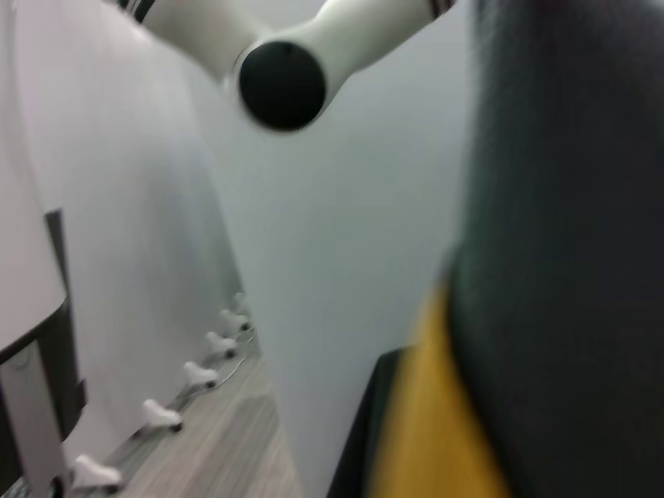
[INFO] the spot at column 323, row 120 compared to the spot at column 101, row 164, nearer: the spot at column 323, row 120
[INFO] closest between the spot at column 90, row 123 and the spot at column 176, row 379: the spot at column 90, row 123
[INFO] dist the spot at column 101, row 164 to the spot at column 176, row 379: 4 feet
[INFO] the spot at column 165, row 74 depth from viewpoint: 12 feet
